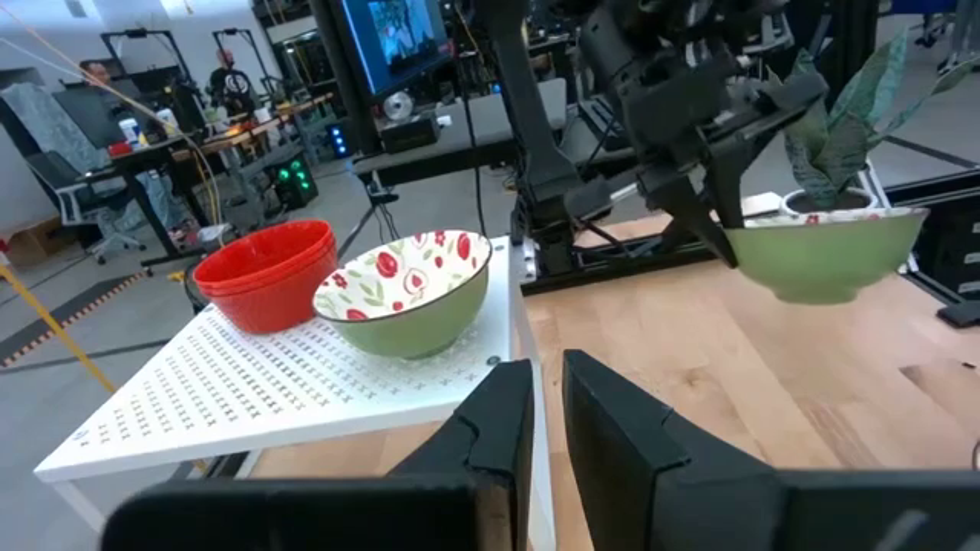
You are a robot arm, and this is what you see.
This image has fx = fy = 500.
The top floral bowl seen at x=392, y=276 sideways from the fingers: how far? 0.089 meters left
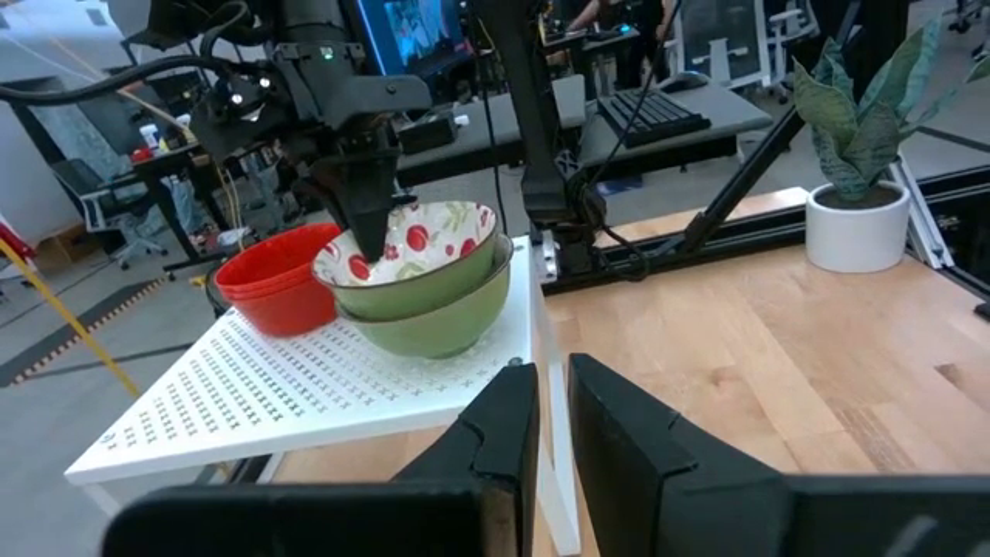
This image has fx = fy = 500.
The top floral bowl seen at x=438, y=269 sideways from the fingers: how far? 0.043 meters left
